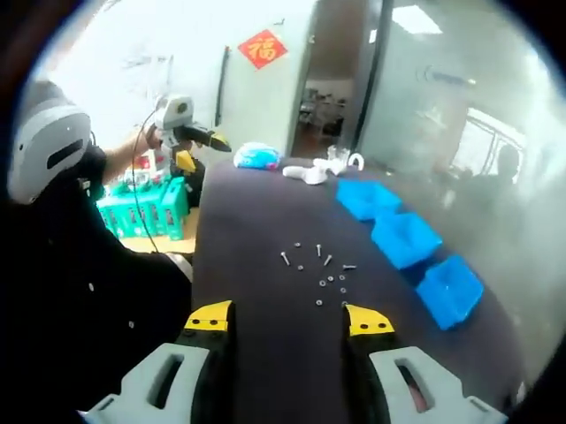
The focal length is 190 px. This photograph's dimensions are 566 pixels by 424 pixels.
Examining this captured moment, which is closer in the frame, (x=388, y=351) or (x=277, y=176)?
(x=388, y=351)

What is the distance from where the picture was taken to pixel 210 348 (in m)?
0.058

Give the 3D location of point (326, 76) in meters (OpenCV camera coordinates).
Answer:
(0.253, -1.079, 1.112)

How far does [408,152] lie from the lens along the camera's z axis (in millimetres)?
610

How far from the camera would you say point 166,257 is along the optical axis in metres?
0.385

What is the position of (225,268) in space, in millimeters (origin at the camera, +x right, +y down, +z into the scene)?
(-105, 78, 271)

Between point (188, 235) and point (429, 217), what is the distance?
1.529 metres

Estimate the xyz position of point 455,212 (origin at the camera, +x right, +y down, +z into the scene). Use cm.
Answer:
(53.2, -1.8, 44.8)

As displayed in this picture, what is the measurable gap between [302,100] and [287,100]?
13.8cm

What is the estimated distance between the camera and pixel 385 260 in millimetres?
347

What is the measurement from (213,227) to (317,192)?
0.311 m

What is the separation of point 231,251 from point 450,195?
2.165 feet

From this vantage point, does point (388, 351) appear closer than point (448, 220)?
Yes

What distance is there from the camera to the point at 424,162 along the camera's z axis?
543mm

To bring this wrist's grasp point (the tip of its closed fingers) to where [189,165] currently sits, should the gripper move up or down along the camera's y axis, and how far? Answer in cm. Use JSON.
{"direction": "up", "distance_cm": 14.2}

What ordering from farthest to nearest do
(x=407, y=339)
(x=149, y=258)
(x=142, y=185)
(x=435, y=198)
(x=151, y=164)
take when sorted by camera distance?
(x=151, y=164) → (x=142, y=185) → (x=435, y=198) → (x=149, y=258) → (x=407, y=339)

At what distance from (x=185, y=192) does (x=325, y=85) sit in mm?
1441

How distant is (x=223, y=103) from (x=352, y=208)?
5.141 feet

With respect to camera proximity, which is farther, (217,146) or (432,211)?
(432,211)

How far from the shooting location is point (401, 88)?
1.803 feet

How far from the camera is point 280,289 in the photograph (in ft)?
0.853

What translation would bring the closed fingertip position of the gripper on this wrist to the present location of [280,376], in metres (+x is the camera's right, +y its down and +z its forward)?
(-0.026, 0.126, 0.028)

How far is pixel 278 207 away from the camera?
1.422ft

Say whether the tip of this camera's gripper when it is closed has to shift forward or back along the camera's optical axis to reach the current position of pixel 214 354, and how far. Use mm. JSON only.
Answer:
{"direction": "back", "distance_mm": 73}

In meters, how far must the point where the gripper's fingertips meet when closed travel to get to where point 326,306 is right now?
0.145

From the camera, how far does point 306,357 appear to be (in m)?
0.181

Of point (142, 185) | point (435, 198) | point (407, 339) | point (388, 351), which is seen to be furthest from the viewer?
point (142, 185)
